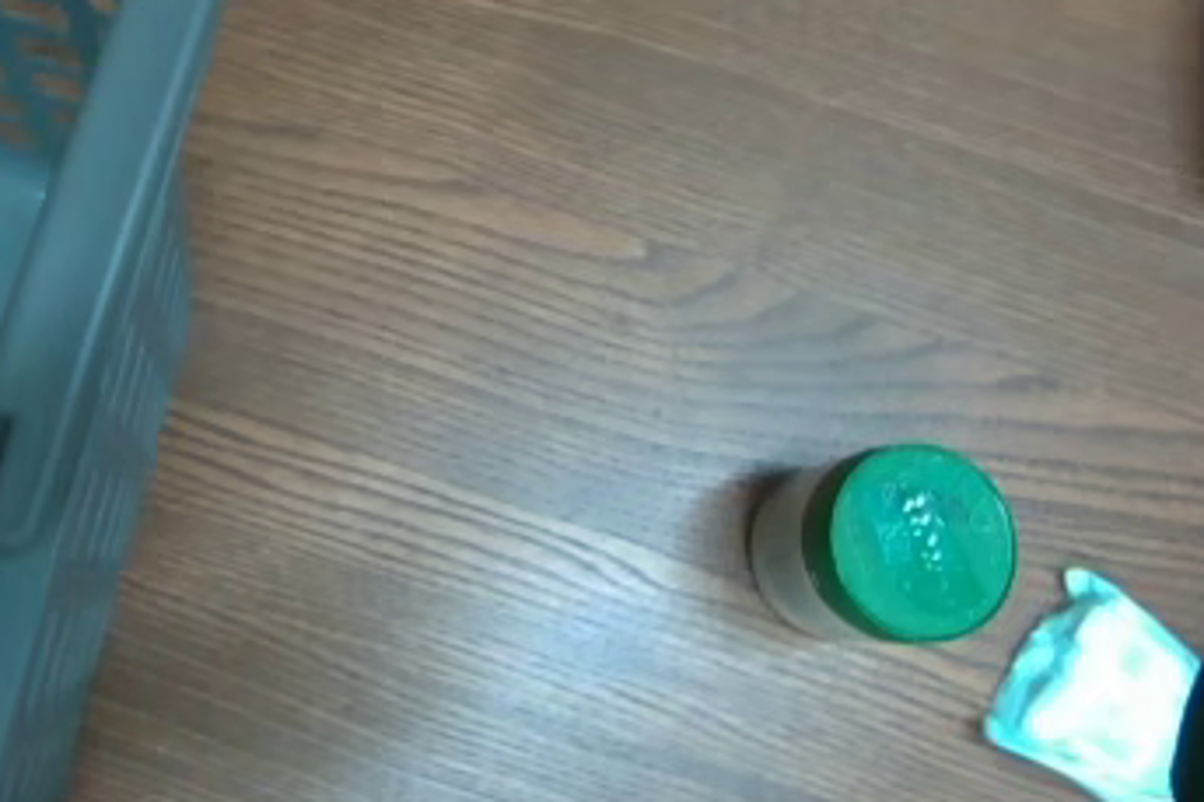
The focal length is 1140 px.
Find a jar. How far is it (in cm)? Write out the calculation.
Location: (887, 551)
Opposite edges: (883, 450), (883, 639)
Apparent size = 639 - 450 = 189 px
Physical size ≈ 6.1 cm
Distance = focal length × physical size / apparent size = 1140 × 6.1 / 189 = 36.8 cm
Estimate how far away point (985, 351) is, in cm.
48.6
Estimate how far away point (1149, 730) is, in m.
0.44
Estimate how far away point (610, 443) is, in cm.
45.9
